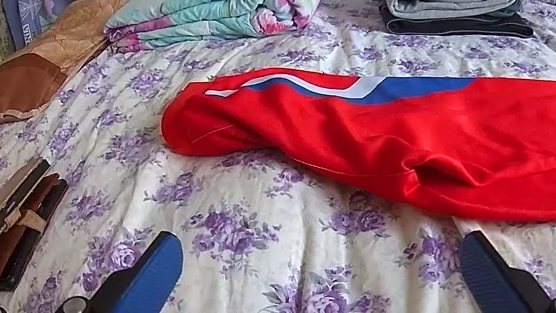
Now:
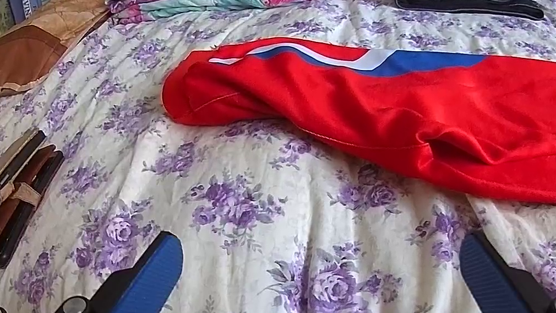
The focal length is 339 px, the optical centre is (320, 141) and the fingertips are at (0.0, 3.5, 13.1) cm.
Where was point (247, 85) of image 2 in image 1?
[242, 117]
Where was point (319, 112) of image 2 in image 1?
[310, 142]
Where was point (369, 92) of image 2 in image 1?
[359, 120]
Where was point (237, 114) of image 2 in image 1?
[233, 145]
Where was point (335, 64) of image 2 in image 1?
[326, 94]
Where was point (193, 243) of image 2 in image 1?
[193, 268]
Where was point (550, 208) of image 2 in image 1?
[536, 226]
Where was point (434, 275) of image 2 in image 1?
[420, 295]
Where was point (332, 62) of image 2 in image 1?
[324, 92]
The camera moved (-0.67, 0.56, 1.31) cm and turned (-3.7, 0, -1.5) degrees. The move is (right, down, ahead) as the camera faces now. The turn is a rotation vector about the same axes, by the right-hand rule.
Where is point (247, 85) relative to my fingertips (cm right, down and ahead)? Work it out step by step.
Match in image 1: (242, 117)
Lens distortion: small
With the camera's turn undone = (242, 117) rotated by (3.7, 0, 1.5) degrees = (242, 93)
Shift in y = 93 - 85 = 8 px, too small to triangulate
Depth by eye ~ 25.7 cm
Right of the camera = (x - centre x) * depth / focal length = (247 - 320) * 25.7 / 339 = -5.5 cm
Down from the camera = (y - centre y) * depth / focal length = (85 - 141) * 25.7 / 339 = -4.2 cm
Offset = (right, down, depth) - fingertips = (-5.5, -4.2, 25.7) - (0.0, 3.5, 13.1) = (-5.5, -7.7, 12.6) cm
Between the fingers? no
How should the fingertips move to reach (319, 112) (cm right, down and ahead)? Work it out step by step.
Match in image 1: (310, 142)
Lens distortion: small
With the camera's turn undone = (310, 142) rotated by (3.7, 0, 1.5) degrees = (310, 120)
Shift in x = 310 - 319 = -9 px, too small to triangulate
Depth by eye ~ 25.4 cm
Right of the camera = (x - centre x) * depth / focal length = (319 - 320) * 25.4 / 339 = -0.1 cm
Down from the camera = (y - centre y) * depth / focal length = (112 - 141) * 25.4 / 339 = -2.2 cm
Offset = (right, down, depth) - fingertips = (-0.1, -2.2, 25.4) - (0.0, 3.5, 13.1) = (-0.1, -5.7, 12.3) cm
Between the fingers? no
